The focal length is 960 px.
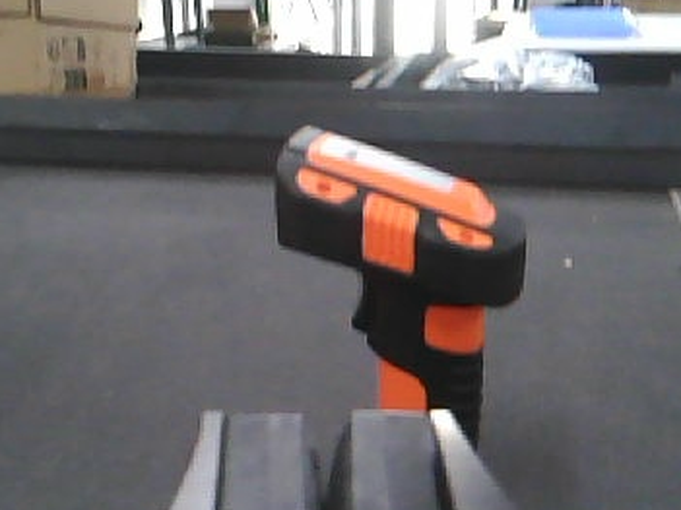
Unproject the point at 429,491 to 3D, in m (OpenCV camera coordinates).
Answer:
(0.009, 0.024, 0.099)

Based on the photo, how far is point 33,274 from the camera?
76.6cm

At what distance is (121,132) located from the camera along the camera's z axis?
41.15 inches

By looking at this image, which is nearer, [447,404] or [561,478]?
[447,404]

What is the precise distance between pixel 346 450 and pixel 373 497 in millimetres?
11

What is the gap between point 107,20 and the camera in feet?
3.991

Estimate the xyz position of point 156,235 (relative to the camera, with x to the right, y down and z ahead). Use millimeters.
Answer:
(-164, -17, 847)

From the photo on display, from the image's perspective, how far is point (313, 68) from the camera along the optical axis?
187.2 cm

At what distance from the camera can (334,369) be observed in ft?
1.980

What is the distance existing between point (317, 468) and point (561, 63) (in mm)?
1718

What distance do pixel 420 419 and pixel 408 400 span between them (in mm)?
298

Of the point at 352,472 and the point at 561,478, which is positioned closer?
the point at 352,472

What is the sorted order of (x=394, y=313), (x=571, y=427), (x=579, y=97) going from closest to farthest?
(x=394, y=313)
(x=571, y=427)
(x=579, y=97)

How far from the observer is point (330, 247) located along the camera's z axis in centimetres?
37.1

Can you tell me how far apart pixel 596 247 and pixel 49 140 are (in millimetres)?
613

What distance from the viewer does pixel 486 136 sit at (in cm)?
96.5

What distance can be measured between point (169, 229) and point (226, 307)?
0.611 ft

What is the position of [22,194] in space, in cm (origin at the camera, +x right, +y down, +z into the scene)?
(-32.2, -6.1, 96.8)

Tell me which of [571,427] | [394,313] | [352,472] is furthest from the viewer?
[571,427]

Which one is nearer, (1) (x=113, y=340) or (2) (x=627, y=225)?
(1) (x=113, y=340)

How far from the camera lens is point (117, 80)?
1.273 meters

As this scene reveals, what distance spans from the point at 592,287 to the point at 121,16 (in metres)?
0.801

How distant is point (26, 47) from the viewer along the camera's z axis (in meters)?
1.068
